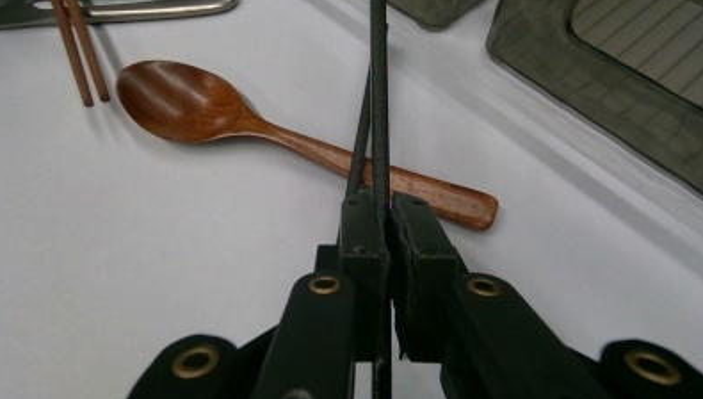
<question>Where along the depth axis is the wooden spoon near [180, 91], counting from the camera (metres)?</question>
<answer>0.18</answer>
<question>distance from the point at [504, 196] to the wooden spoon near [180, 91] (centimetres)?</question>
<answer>15</answer>
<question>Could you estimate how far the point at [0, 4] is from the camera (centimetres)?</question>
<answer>25</answer>
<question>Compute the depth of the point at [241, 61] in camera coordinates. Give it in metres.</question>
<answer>0.21</answer>
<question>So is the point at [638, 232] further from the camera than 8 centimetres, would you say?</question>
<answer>yes</answer>
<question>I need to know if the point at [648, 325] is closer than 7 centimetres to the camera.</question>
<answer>no</answer>
